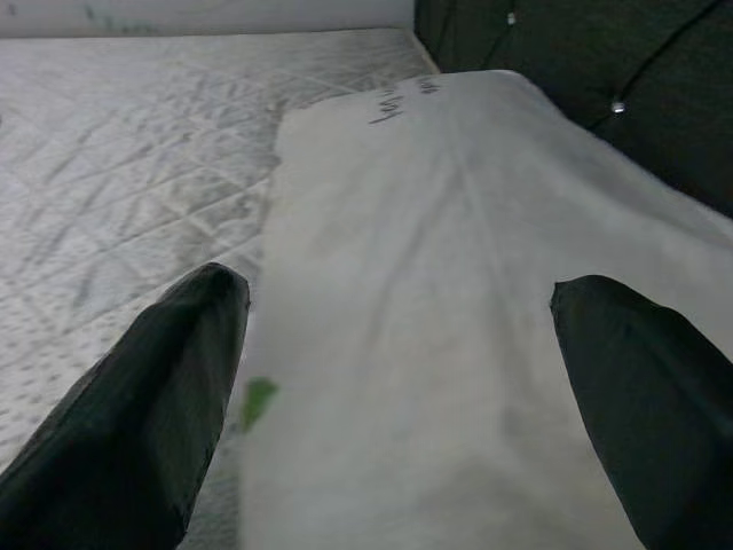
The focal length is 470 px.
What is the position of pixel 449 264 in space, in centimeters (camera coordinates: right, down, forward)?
(4.7, -0.4, 25.9)

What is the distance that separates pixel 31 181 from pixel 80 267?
0.786ft

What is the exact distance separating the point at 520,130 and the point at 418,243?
0.15m

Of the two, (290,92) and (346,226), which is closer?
(346,226)

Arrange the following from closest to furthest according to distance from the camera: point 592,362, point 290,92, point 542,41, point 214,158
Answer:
point 592,362
point 542,41
point 214,158
point 290,92

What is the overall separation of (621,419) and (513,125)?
1.068 ft

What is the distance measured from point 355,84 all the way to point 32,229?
0.62 meters

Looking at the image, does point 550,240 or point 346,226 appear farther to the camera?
point 346,226

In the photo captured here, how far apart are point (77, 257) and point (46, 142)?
0.34 meters

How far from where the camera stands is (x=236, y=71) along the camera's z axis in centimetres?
99.2

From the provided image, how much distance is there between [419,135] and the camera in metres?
0.37

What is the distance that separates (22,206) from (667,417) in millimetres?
730

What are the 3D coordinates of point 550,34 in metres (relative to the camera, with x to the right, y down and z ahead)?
(0.198, -0.252, 0.498)

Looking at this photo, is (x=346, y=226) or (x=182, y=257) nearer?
(x=346, y=226)

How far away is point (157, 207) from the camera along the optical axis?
601 millimetres

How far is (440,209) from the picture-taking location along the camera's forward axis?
0.963 feet

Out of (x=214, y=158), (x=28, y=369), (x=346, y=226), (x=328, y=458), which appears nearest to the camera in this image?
(x=328, y=458)

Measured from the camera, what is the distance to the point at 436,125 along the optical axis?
1.221 ft

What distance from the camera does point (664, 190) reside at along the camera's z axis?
0.999 ft

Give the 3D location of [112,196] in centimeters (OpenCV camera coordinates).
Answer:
(-33.7, -9.9, 62.2)

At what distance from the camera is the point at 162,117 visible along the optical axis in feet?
2.69

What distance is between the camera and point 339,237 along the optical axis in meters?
0.32

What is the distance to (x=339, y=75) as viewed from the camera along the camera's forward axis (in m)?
0.97
